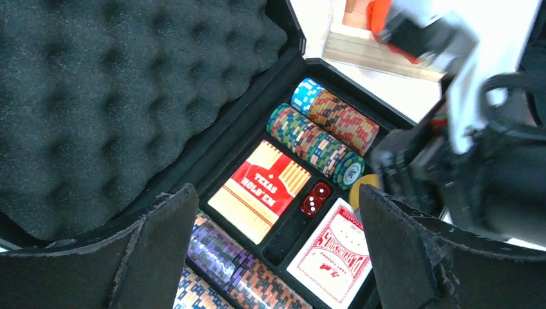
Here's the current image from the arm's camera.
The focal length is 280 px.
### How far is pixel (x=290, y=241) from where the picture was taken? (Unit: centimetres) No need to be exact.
29 cm, roughly.

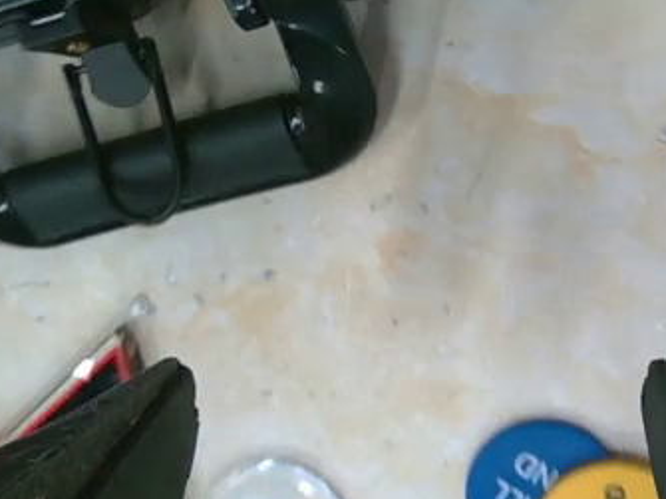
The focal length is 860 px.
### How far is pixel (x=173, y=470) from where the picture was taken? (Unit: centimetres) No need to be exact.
14 cm, roughly.

